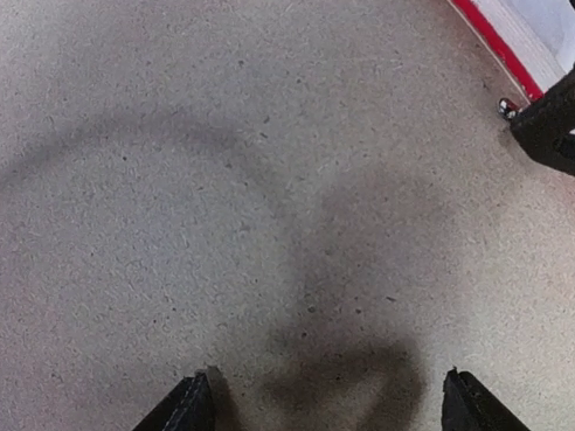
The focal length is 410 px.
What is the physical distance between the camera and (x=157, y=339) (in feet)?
0.340

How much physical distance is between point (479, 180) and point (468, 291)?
0.109 ft

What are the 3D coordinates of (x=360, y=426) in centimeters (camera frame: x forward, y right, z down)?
(10.4, 1.9, 5.9)

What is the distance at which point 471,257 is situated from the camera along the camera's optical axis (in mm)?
111

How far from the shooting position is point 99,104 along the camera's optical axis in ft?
0.362

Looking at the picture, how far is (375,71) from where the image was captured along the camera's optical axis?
0.380 ft

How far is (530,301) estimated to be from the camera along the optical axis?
11.0 cm

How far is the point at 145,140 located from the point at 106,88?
0.022 metres

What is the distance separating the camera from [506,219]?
0.113 m

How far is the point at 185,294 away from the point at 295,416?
44 mm

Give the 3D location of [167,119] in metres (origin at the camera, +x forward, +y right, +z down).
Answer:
(0.111, -0.034, -0.026)

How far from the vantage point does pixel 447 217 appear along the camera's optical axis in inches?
4.40

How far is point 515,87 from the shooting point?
118 mm

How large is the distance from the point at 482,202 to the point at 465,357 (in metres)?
0.046

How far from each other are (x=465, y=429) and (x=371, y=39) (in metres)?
0.110

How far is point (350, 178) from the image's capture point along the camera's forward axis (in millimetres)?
112

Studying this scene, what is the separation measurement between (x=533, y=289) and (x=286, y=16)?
114 mm

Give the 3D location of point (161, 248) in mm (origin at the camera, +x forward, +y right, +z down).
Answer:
(107, -33, 9)
